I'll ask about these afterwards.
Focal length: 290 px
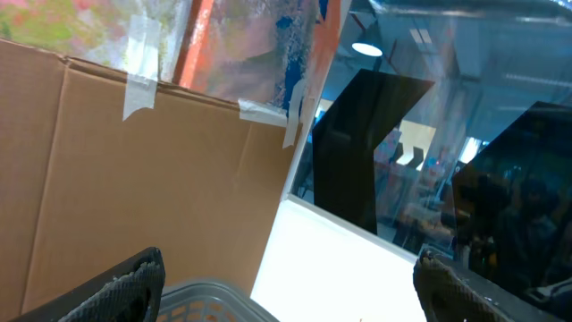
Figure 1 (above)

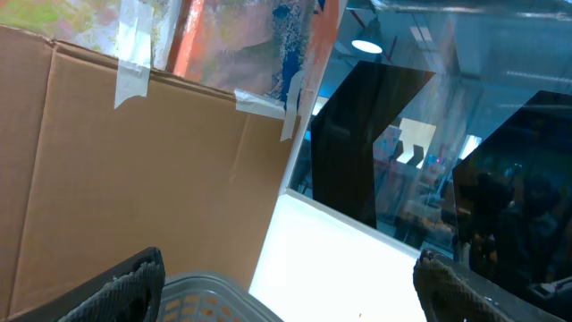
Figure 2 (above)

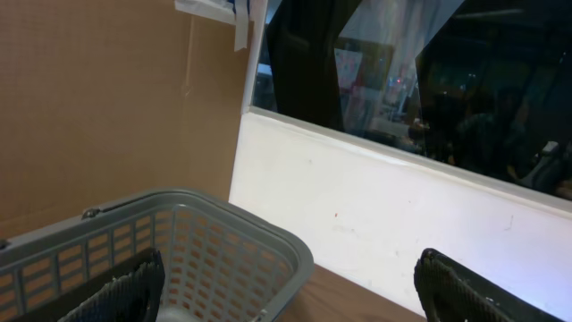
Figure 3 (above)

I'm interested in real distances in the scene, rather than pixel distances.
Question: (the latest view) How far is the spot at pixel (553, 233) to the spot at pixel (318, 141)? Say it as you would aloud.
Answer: fifty-four centimetres

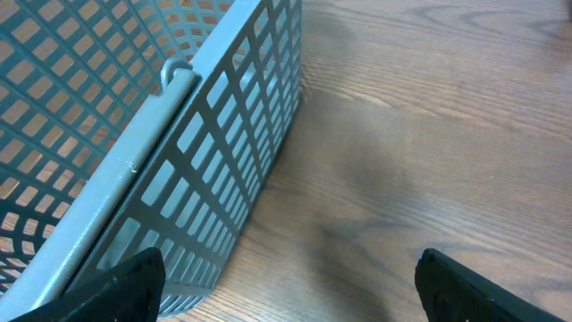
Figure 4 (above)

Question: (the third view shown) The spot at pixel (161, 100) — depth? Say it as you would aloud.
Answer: fifty-nine centimetres

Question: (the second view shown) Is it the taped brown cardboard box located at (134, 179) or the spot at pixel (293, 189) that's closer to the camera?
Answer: the taped brown cardboard box located at (134, 179)

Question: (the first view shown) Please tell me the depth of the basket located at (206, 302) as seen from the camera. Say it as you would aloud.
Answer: fifty-four centimetres

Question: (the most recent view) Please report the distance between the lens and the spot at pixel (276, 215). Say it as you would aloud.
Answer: thirty-nine centimetres

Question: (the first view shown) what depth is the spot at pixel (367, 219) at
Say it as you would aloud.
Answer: eighty centimetres

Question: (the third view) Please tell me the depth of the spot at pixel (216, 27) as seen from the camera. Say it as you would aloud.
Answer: sixty-six centimetres

